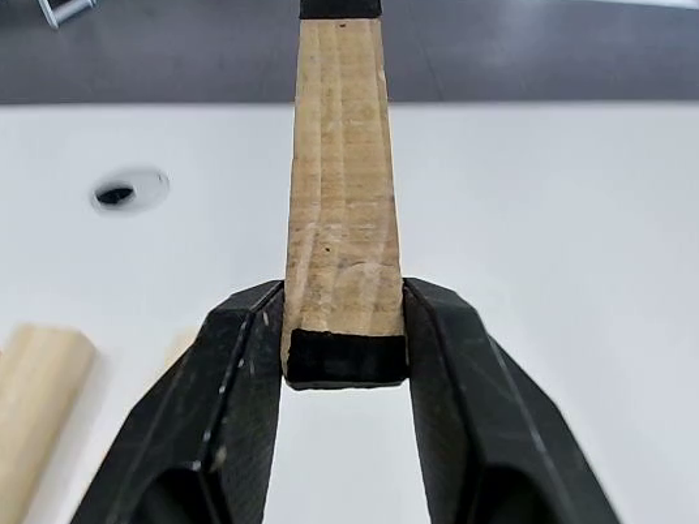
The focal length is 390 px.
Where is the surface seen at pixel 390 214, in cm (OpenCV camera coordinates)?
(1.1, -1.3, 10.6)

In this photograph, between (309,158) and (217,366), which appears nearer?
(217,366)

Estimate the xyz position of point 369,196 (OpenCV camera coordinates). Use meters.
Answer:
(0.006, -0.018, 0.110)

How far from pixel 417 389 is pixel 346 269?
3.4cm

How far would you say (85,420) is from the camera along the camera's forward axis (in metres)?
0.18

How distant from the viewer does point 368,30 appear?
0.456 ft

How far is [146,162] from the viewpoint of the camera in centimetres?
30.8

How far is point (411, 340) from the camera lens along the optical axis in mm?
86

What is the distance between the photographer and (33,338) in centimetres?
17.9

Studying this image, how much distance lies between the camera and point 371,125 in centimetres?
12.2

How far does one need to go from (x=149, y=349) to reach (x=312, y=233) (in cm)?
14.4

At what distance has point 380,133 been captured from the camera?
121mm

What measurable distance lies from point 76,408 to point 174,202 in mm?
144

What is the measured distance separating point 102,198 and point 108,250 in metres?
0.06

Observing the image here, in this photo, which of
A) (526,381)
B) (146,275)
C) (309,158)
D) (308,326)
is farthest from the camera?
(146,275)

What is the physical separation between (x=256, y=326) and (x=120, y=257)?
21.1 cm

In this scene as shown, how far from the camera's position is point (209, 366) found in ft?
0.21

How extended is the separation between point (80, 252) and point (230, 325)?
231 mm

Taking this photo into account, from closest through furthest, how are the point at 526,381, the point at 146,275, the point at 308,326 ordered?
the point at 526,381 < the point at 308,326 < the point at 146,275

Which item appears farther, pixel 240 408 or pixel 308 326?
pixel 308 326

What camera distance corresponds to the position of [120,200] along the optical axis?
0.28 meters

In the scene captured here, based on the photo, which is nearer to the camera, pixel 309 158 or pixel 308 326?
pixel 308 326

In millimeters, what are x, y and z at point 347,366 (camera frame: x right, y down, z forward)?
(0, 23, 87)
